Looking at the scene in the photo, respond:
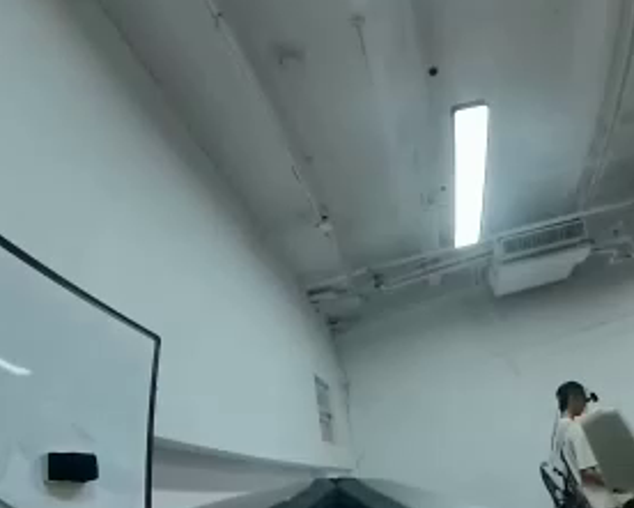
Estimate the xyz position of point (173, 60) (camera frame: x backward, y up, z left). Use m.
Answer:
(-1.862, 1.113, 0.814)

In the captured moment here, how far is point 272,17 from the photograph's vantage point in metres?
1.921

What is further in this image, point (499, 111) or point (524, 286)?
point (524, 286)

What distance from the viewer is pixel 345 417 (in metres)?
3.110

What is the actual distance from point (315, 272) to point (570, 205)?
2.735 m

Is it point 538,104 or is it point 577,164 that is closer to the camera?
point 538,104

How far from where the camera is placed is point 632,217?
9.938 ft

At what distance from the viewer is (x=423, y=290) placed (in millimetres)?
3722

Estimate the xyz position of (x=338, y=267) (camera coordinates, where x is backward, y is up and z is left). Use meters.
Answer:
(-3.233, -0.125, -0.201)

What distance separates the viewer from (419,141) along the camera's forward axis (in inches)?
101.84

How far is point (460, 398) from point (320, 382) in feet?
4.625

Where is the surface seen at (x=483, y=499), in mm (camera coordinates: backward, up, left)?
(-2353, -2127, -1459)

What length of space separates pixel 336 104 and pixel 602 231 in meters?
3.070

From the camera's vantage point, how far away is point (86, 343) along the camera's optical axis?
72.0 cm

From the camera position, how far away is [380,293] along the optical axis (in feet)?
12.249

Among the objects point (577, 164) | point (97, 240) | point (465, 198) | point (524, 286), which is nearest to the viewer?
point (97, 240)

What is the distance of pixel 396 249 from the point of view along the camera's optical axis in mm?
3349

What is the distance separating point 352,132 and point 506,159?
135.7 centimetres

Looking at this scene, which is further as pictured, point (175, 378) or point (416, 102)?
point (416, 102)

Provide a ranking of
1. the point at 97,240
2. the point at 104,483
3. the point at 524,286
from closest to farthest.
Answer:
1. the point at 104,483
2. the point at 97,240
3. the point at 524,286

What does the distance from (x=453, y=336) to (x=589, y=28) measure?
2991 mm

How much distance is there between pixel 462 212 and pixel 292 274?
5.092 ft

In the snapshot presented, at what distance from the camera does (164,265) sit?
4.606 feet
